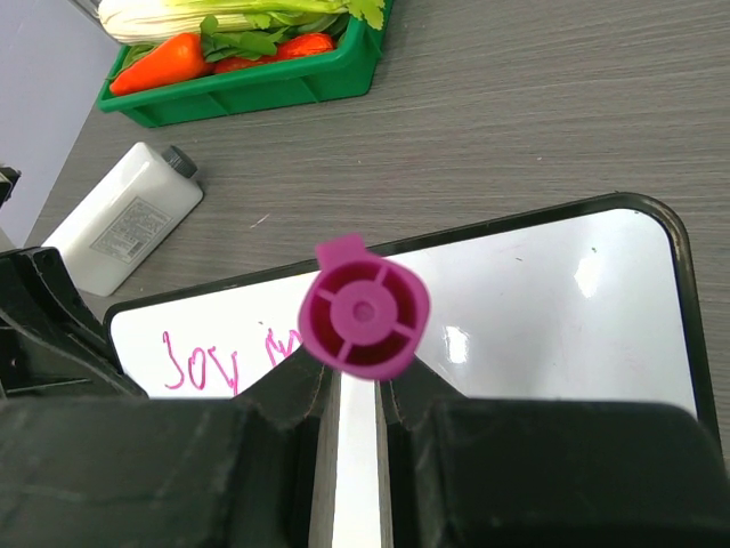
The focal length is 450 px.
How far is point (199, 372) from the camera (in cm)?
24.5
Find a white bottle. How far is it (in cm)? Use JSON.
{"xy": [148, 193], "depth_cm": 43.9}
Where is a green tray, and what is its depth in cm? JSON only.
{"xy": [338, 74], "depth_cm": 40.0}
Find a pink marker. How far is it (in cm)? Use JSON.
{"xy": [363, 314], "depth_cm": 6.2}
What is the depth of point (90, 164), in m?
0.62
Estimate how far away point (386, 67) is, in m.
0.43
